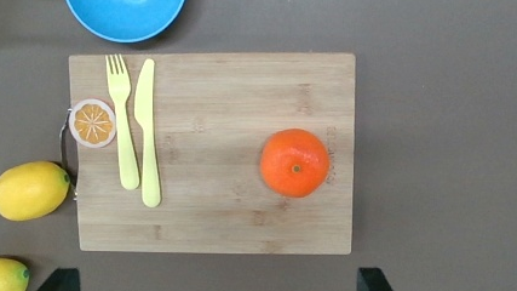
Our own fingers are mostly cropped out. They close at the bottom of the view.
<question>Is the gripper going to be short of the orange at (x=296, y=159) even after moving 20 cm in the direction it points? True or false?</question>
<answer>true</answer>
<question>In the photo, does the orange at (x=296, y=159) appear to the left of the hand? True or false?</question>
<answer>false</answer>
